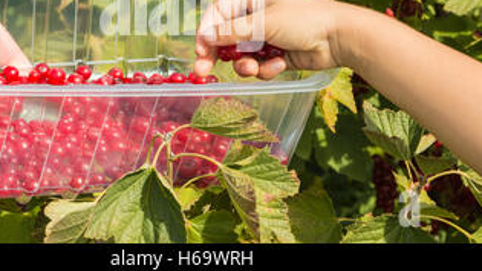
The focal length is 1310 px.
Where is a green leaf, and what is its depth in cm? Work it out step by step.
Pixel: (138, 212)
Edges: (92, 215), (181, 208)
Size in pixels = √((181 − 92)² + (215 − 208)²) = 89 px
Actual size ≈ 4.6 cm
Distance from the camera = focal length × actual size / size in pixels = 1310 × 4.6 / 89 = 67.7 cm
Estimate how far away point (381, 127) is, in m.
0.804
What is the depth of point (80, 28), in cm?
89.3
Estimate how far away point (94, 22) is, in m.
0.895
